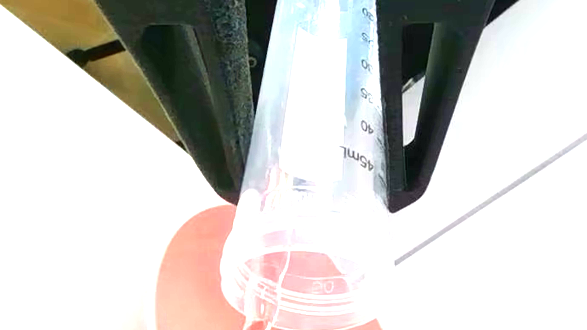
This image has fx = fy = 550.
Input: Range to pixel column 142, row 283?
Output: 20.5 cm
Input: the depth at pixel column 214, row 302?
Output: 29.6 cm
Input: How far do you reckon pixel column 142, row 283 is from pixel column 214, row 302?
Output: 9.7 cm
